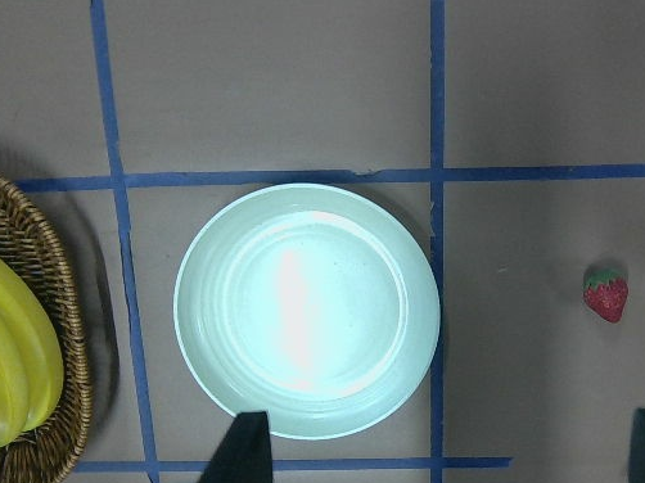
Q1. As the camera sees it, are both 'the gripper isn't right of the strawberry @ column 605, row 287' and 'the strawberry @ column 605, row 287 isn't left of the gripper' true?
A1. yes

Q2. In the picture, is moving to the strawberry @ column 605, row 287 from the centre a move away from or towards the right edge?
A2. towards

